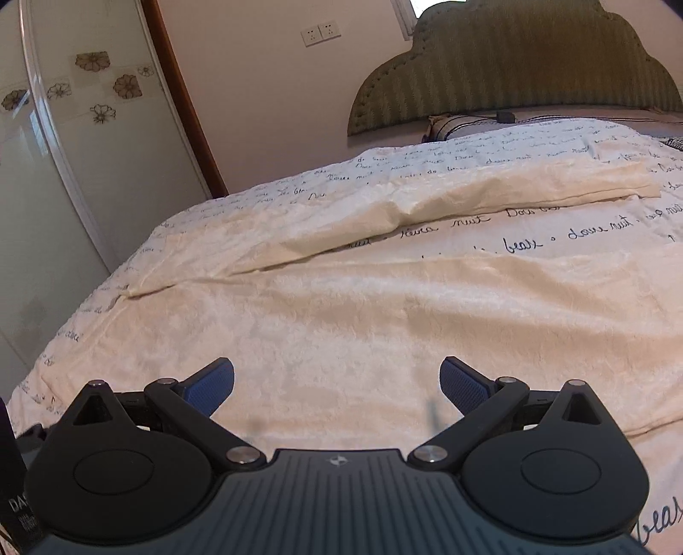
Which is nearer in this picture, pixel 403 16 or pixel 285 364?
pixel 285 364

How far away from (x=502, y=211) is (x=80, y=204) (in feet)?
3.737

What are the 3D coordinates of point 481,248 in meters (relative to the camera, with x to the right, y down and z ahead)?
(0.135, -0.038, 0.281)

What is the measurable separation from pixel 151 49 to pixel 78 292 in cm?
129.0

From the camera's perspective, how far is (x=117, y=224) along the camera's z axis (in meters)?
0.950

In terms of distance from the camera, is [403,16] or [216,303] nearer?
[216,303]

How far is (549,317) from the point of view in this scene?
0.622ft

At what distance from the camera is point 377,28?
108.7 cm

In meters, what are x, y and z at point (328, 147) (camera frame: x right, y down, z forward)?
(-0.053, -0.691, 1.453)

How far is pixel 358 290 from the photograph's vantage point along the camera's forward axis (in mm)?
269

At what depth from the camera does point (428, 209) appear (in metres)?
0.352

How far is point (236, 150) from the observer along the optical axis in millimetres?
1507

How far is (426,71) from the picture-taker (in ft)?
3.736

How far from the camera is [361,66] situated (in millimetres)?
1202

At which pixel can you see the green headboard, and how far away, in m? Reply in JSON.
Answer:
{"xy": [512, 64], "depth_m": 1.028}

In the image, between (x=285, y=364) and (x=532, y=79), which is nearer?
(x=285, y=364)

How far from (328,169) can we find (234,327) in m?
0.533

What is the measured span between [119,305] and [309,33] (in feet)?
4.640
